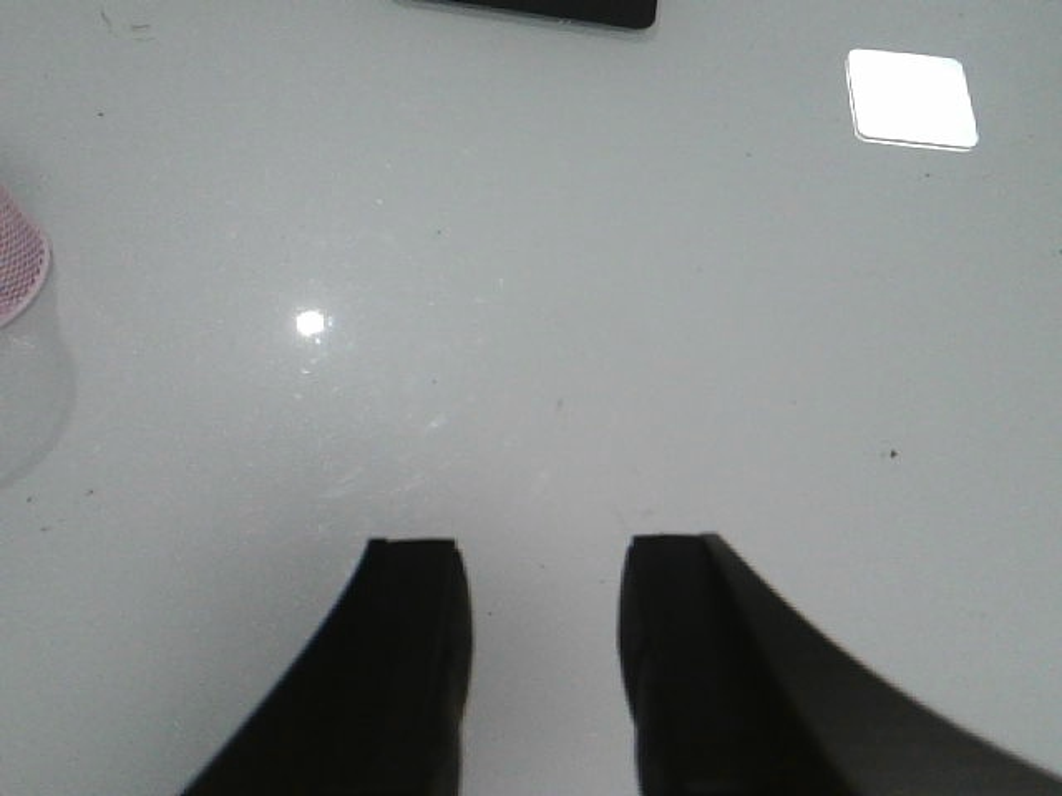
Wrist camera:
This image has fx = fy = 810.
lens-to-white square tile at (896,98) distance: 47.6 cm.
